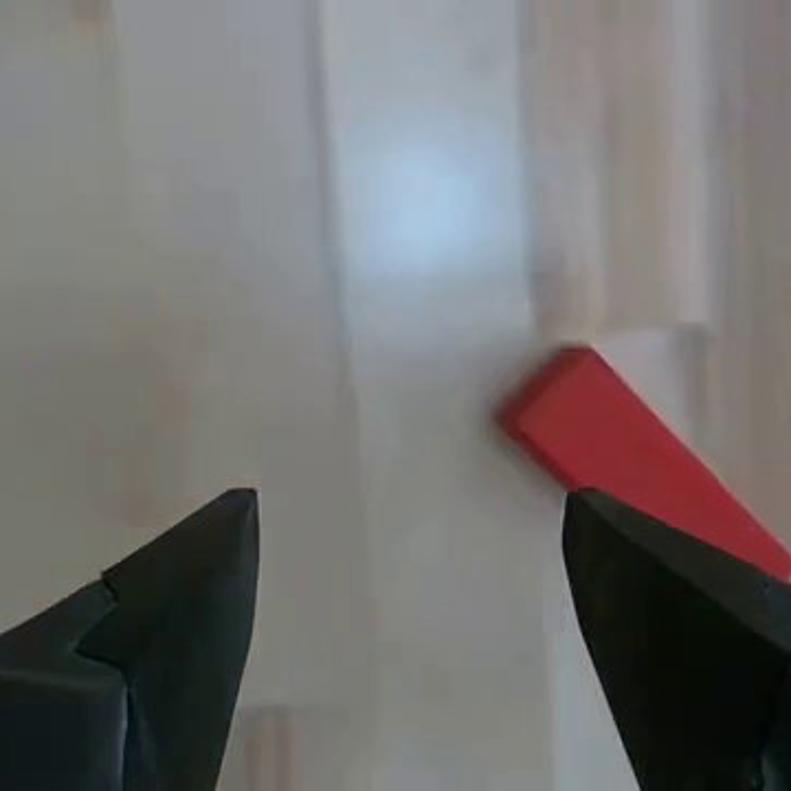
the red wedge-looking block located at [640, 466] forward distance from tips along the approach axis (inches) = 1.8
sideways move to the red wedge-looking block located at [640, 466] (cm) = right: 5.5
